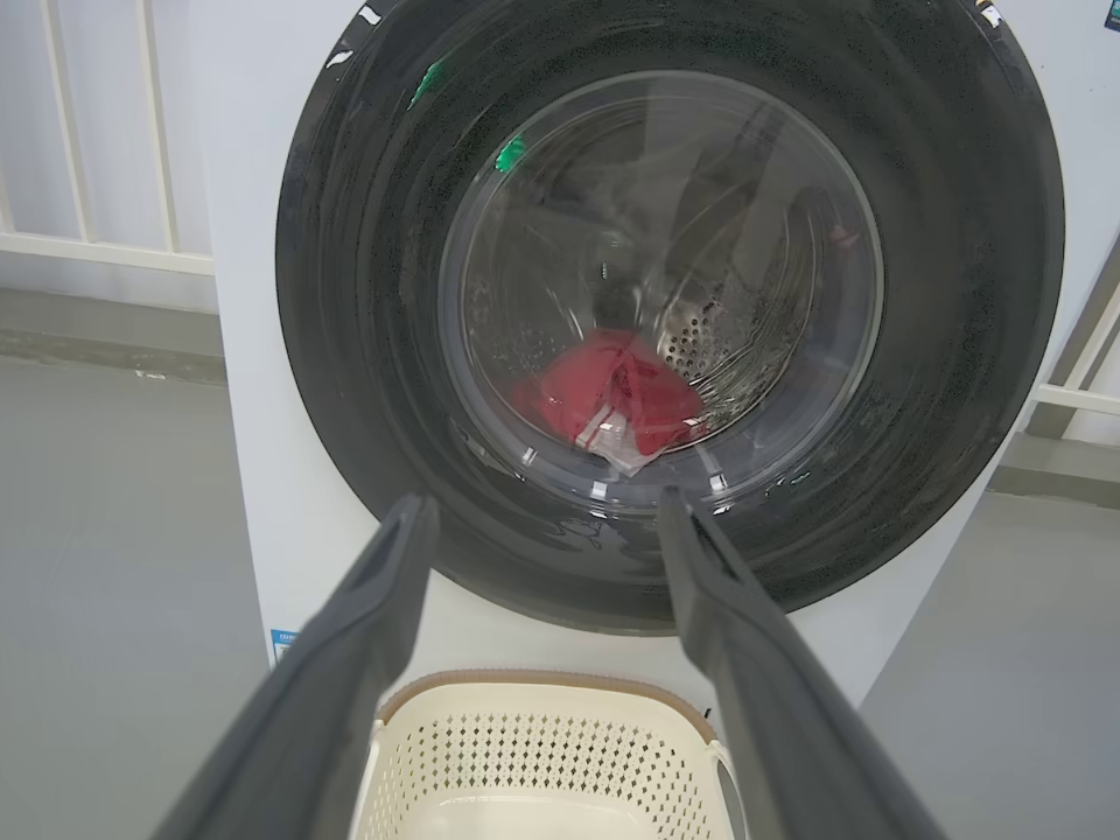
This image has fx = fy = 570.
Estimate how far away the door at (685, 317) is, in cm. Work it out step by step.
True size ≈ 45.8 cm
Endpoints: (280, 317), (1052, 317)
Size in the image = 1052 - 280 = 772 px
Depth = focal length * true size / size in the image = 570 * 45.8 / 772 = 33.8 cm
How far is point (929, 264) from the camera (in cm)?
33.1
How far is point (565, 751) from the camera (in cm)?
51.0
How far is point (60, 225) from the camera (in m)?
1.054
